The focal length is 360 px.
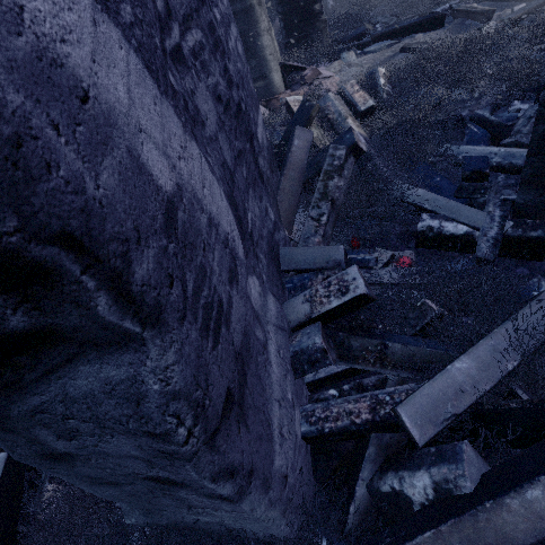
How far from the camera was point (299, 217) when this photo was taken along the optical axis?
12.0ft

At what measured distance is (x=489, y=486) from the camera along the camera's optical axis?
4.84 feet

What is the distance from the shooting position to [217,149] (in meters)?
1.91

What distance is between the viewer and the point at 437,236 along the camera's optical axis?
2.98 metres

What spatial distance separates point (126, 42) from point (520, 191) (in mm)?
2861

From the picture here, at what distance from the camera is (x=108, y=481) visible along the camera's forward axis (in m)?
1.38

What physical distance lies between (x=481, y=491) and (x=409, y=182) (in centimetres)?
270

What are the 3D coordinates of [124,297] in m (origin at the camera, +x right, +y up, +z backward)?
(-0.30, -0.05, -0.73)

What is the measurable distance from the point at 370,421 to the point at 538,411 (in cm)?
73

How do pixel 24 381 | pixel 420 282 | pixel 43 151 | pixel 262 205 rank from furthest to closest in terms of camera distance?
pixel 262 205, pixel 420 282, pixel 24 381, pixel 43 151

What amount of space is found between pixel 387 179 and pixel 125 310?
10.4 ft

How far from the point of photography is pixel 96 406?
855 millimetres

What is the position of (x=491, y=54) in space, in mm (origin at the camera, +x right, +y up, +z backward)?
(2697, 2699, -4496)

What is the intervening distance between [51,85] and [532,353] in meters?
2.22

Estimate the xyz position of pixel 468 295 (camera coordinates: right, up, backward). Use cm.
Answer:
(128, -14, -241)

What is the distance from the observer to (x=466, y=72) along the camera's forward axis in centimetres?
444

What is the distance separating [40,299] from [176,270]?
1.09ft

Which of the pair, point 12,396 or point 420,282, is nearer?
point 12,396

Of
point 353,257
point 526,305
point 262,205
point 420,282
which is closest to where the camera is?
point 526,305

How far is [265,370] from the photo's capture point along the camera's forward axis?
1.79 meters

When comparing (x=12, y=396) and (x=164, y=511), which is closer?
(x=12, y=396)

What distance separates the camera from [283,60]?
697 cm
